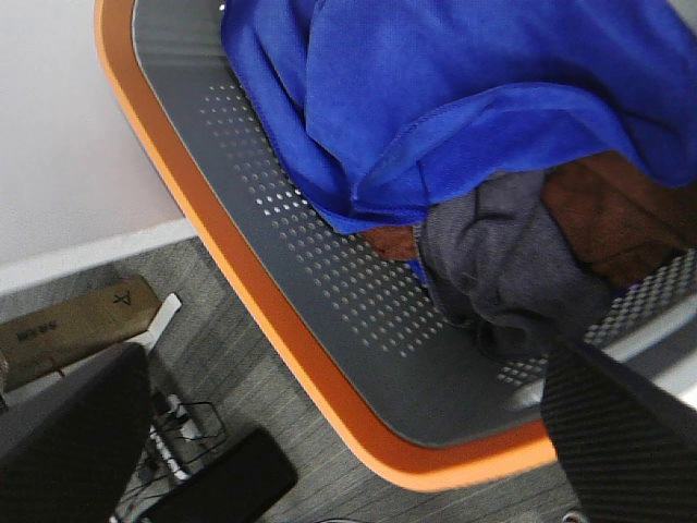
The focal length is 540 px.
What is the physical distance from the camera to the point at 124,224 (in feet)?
1.146

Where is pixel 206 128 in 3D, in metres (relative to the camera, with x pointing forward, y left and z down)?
(0.397, 0.103, -0.081)

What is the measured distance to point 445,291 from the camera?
0.408 meters

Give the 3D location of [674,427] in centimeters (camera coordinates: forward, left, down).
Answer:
(8.2, -4.9, 2.9)

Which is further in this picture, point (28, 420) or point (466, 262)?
point (466, 262)

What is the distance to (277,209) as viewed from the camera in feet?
1.277

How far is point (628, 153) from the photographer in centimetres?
30.7

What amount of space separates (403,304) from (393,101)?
0.146 m

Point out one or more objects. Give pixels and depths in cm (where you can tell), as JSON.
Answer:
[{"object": "towel", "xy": [456, 98]}, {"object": "cardboard box", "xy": [77, 327], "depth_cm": 189.1}, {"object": "dark grey cloth", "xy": [501, 263], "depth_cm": 35.6}, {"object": "brown cloth", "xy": [621, 214], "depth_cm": 32.6}, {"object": "grey perforated basket", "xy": [327, 294], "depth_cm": 36.6}]

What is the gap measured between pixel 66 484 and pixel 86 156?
32.3 cm

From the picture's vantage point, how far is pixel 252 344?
175.1 centimetres

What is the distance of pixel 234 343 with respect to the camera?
1.810m

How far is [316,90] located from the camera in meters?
0.378

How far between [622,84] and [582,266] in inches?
4.37

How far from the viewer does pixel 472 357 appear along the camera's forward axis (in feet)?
1.241

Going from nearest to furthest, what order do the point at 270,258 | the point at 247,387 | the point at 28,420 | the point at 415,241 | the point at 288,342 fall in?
the point at 28,420, the point at 288,342, the point at 270,258, the point at 415,241, the point at 247,387

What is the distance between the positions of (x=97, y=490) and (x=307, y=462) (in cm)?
175.8

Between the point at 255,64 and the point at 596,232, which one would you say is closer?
the point at 596,232
